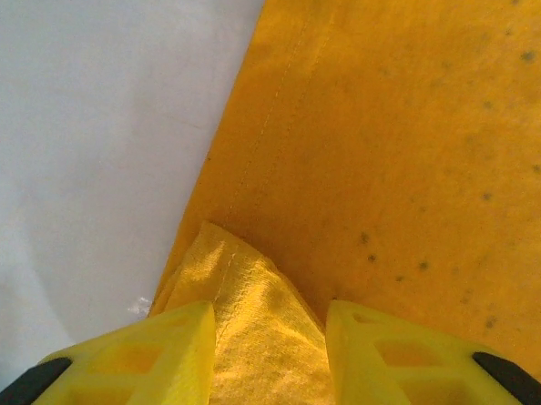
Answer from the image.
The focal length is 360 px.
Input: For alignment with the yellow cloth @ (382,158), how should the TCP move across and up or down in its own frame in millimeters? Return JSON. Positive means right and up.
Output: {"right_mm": 34, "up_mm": 33}
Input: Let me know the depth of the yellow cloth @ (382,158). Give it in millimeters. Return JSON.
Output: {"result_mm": 108}
